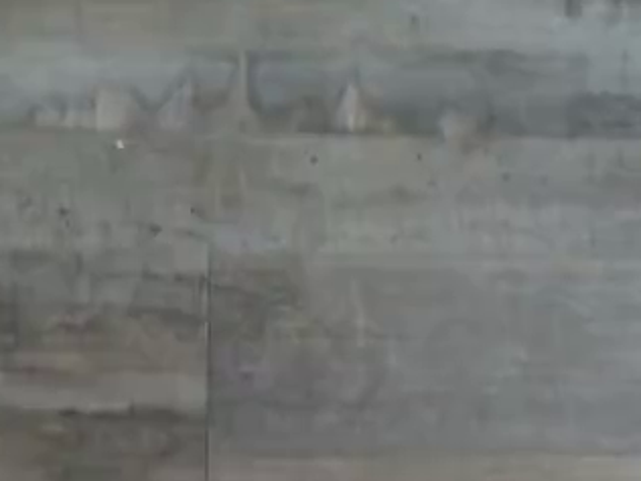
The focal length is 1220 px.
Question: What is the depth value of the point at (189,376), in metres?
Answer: That's 0.546 m.

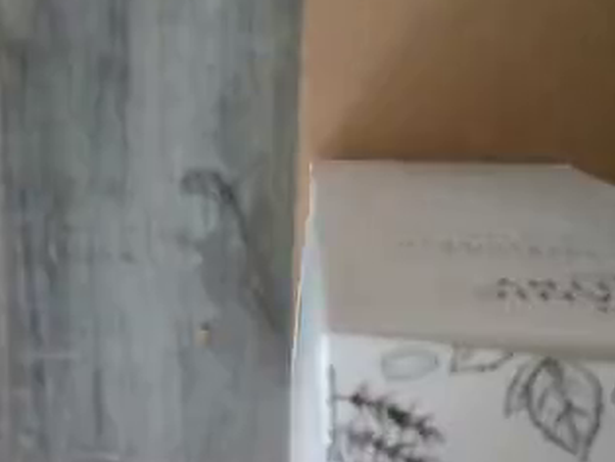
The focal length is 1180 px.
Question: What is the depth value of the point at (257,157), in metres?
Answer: That's 0.371 m.

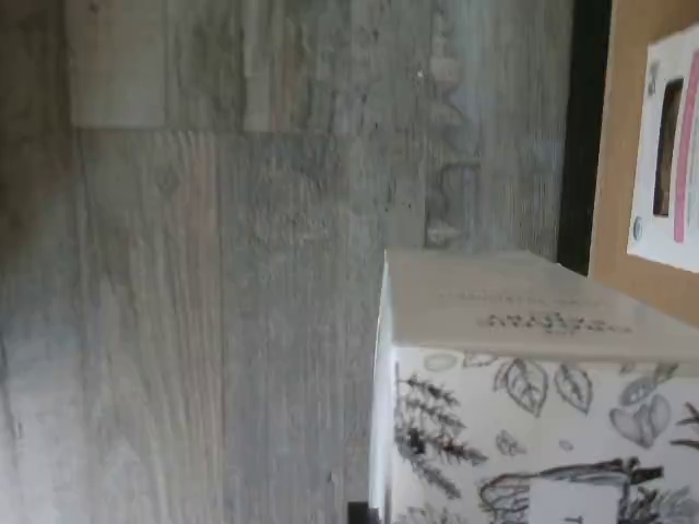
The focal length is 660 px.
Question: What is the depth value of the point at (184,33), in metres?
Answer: That's 0.433 m.

